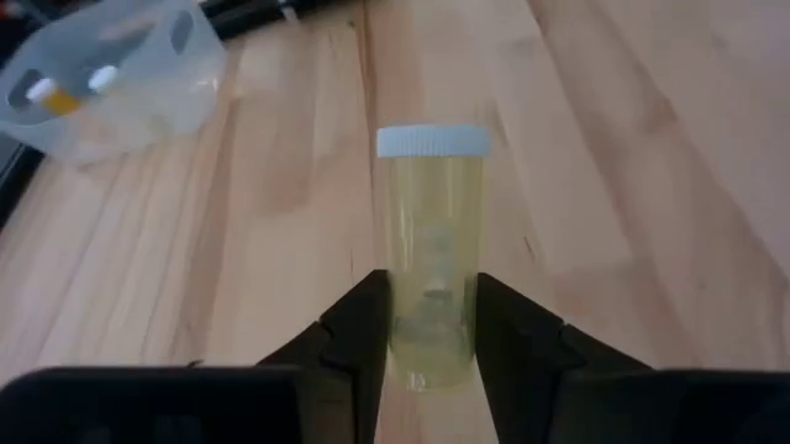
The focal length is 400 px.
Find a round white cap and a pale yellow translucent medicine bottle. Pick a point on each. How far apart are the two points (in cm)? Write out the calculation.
Round white cap: pixel (42, 90), depth ~ 37.6 cm
Pale yellow translucent medicine bottle: pixel (435, 154), depth ~ 9.1 cm
Offset in the image plane ~ 36.5 cm
Depth offset = 37.6 - 9.1 = 28.5 cm
Total distance = sqrt(offset in the image plane**2 + depth offset**2) = sqrt(36.5**2 + 28.5**2) = 46.3 cm
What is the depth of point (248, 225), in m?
0.285
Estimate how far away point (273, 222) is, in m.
0.279
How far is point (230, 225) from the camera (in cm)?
29.1
